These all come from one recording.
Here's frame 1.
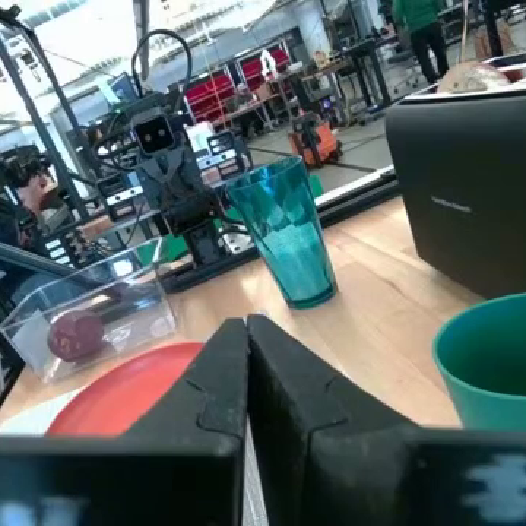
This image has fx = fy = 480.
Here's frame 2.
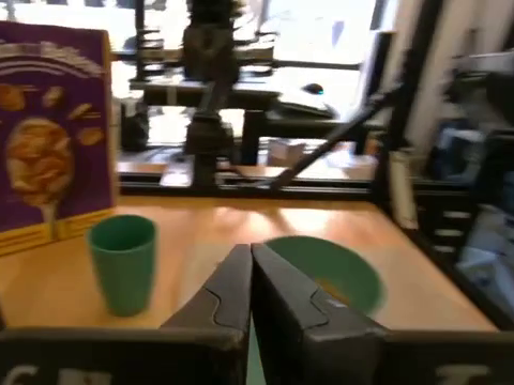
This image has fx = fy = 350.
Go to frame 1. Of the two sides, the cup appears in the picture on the right.
